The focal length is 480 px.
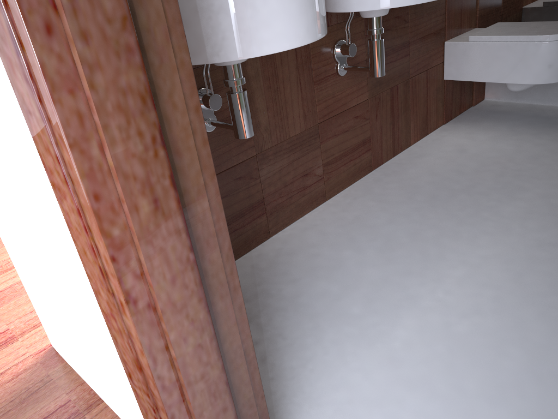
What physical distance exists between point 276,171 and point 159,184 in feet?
3.78

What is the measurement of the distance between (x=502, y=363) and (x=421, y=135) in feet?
4.70

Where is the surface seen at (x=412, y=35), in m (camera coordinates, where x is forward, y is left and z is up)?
(2.06, -0.57, 0.74)

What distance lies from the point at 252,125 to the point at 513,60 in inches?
55.7

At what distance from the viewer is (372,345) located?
1.19m

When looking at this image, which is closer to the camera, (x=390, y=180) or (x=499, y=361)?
(x=499, y=361)

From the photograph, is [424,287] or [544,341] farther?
[424,287]

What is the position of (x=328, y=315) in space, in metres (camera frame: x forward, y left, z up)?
(1.31, -0.14, -0.29)

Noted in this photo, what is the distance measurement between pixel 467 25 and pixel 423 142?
0.64 m

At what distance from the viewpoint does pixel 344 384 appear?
1.10m

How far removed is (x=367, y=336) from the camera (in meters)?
1.22

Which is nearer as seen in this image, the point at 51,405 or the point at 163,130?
the point at 163,130

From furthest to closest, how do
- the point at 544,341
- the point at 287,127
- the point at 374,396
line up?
the point at 287,127 > the point at 544,341 > the point at 374,396

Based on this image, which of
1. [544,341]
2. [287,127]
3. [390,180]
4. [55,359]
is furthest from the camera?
[390,180]

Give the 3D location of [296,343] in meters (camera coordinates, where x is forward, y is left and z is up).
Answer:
(1.23, -0.04, -0.34)

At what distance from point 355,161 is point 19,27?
1.66 metres

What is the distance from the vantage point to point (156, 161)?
19.8 inches

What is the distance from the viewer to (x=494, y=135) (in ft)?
7.40

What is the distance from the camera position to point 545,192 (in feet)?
5.67

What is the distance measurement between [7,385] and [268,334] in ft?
2.23

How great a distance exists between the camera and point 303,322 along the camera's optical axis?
4.28ft

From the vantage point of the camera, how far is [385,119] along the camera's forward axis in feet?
6.77

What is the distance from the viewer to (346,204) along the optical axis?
1860 mm
